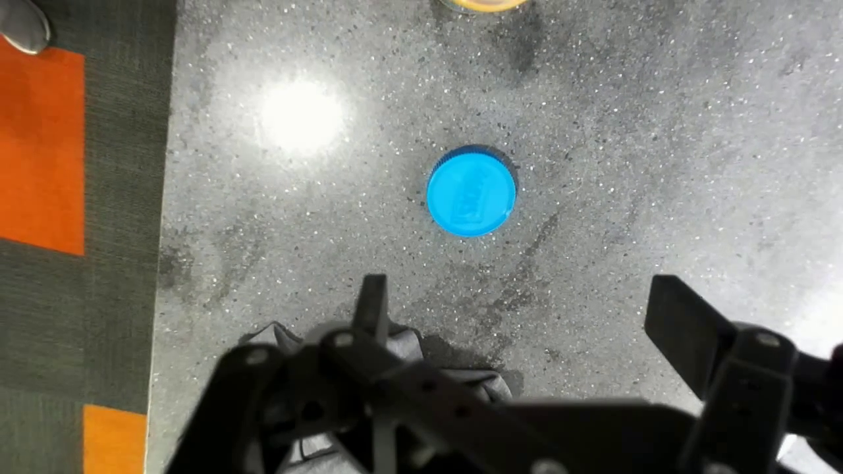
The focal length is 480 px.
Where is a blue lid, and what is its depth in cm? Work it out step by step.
Pixel: (471, 194)
Opposite edges: (426, 191), (516, 191)
Size in the image = 516 − 426 = 90 px
Real size ≈ 7.3 cm
Distance = focal length × real size / size in the image = 480 × 7.3 / 90 = 38.9 cm
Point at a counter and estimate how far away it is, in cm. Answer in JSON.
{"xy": [612, 171], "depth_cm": 40.0}
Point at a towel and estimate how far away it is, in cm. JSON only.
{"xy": [405, 345], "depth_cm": 45.4}
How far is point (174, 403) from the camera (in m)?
0.498
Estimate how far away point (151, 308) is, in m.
1.553
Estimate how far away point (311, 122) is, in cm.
38.1
